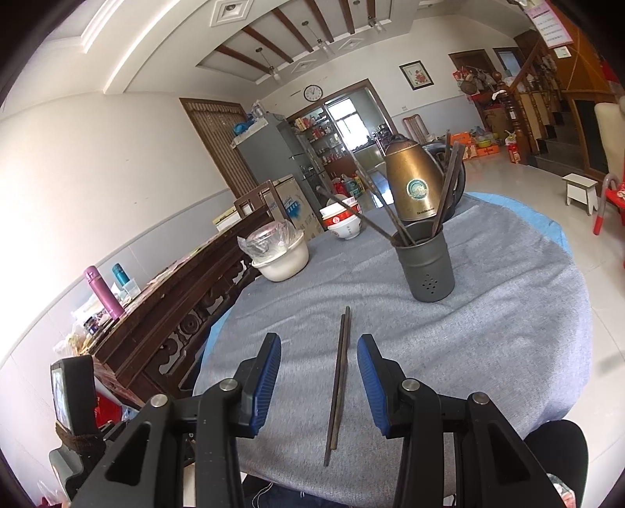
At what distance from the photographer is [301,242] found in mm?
701

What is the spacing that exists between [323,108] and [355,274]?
4.724 m

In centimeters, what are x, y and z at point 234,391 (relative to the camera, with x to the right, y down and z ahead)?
(-2.8, 4.0, 7.3)

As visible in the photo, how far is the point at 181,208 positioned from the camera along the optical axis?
1855mm

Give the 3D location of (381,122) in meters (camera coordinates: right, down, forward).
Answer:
(1.308, -3.022, 3.927)

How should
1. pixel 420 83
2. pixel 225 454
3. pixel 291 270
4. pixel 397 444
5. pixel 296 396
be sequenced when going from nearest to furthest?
pixel 225 454 → pixel 397 444 → pixel 296 396 → pixel 291 270 → pixel 420 83

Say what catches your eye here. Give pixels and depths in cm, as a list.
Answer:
- grey tablecloth (488, 332): 23.1 cm
- dark carved sideboard (176, 305): 59.2 cm
- grey utensil holder (426, 266): 30.3 cm
- brass-coloured kettle (414, 184): 49.4 cm
- white bowl (283, 262): 67.1 cm

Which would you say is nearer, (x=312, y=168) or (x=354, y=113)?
(x=312, y=168)

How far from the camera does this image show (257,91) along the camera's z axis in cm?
339.3

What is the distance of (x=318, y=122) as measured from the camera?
160.26 inches

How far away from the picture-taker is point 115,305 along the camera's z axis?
66.5 cm

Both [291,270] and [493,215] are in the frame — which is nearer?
[493,215]

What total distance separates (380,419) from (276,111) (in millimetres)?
5233

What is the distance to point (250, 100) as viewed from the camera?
11.696 ft

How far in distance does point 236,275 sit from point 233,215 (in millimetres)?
1240

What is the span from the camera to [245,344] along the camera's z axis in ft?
1.660

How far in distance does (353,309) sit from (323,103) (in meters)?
4.765

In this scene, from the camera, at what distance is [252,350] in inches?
18.61
